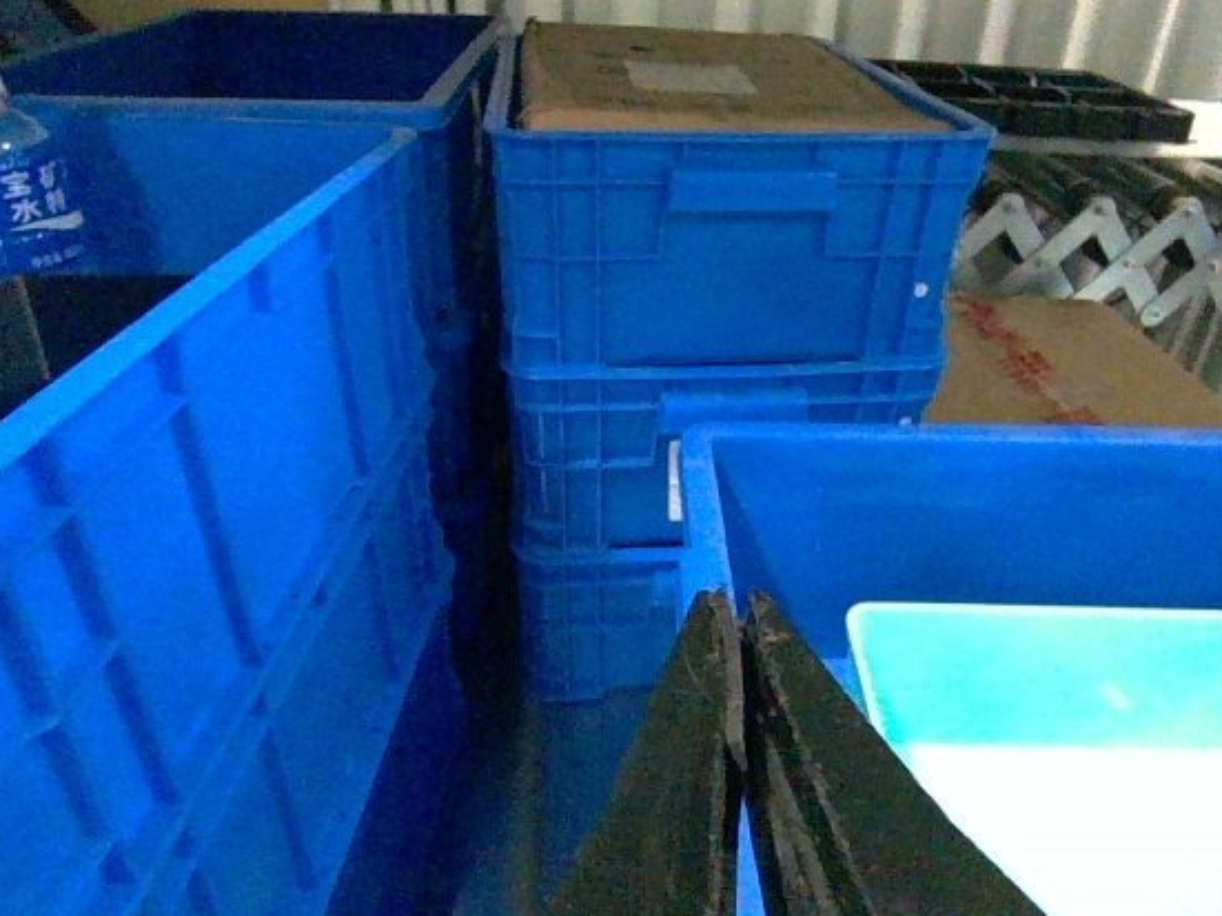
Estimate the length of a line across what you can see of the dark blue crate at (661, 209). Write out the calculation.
Real size ≈ 29.6 cm
Edges: (500, 202), (959, 223)
Apparent size = sqrt((959 - 500)^2 + (223 - 202)^2) = 459 px
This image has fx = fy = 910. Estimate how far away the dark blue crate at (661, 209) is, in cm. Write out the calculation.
Distance from the camera = focal length * real size / apparent size = 910 * 29.6 / 459 = 58.7 cm
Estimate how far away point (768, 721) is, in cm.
8.7
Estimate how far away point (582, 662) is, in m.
0.762
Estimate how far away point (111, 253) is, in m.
0.579
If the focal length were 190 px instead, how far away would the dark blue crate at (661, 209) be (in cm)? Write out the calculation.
Distance from the camera = focal length * real size / apparent size = 190 * 29.6 / 459 = 12.3 cm
